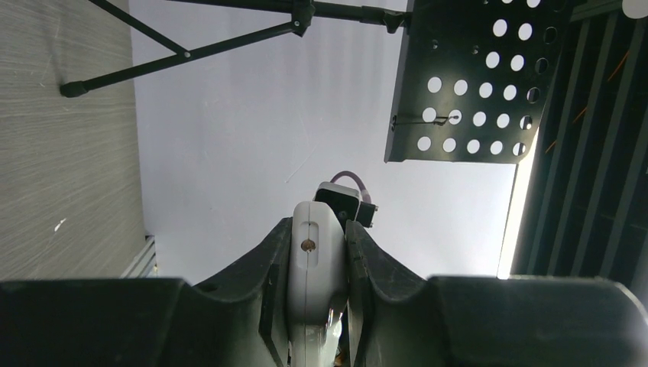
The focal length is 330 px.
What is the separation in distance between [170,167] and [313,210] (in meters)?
0.67

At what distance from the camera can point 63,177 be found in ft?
1.36

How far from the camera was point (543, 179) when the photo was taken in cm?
220.3

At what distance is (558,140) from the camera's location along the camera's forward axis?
2.07m

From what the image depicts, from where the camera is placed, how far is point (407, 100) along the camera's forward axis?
0.46 m

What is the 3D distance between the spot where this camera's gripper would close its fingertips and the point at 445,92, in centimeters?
40.2

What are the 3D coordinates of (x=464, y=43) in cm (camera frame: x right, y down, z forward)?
(19.4, -19.3, 45.1)

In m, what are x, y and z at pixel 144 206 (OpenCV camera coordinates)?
(-0.396, 0.048, 0.724)

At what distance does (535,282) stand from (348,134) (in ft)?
2.48

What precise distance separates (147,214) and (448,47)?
67.8cm

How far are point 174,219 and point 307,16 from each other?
1.757 ft

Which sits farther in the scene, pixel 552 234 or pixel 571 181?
pixel 552 234

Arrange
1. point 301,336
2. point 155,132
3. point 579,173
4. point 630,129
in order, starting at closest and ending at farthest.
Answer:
point 301,336
point 155,132
point 630,129
point 579,173

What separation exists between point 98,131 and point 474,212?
87.4cm

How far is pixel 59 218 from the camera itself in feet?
1.33

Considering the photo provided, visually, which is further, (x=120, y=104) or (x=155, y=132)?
(x=155, y=132)

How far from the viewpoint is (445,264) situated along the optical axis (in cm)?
92.7

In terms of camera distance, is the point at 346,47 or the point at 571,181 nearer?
the point at 346,47

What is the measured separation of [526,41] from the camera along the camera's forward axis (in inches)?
18.69

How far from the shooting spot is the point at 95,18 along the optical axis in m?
0.49

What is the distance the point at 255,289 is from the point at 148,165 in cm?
72.6

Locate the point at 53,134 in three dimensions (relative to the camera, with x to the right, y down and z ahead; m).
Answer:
(-0.326, -0.060, 0.393)

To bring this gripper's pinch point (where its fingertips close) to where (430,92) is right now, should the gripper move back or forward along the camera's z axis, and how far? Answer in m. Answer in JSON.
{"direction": "forward", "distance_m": 0.321}

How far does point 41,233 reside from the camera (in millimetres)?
374

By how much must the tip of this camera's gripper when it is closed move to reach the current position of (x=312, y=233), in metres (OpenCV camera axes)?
(-0.001, -0.001, -0.031)

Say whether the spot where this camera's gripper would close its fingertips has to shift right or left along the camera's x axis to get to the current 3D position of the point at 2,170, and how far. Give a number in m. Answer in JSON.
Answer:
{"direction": "left", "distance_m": 0.310}

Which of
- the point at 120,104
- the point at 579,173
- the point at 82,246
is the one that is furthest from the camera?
the point at 579,173
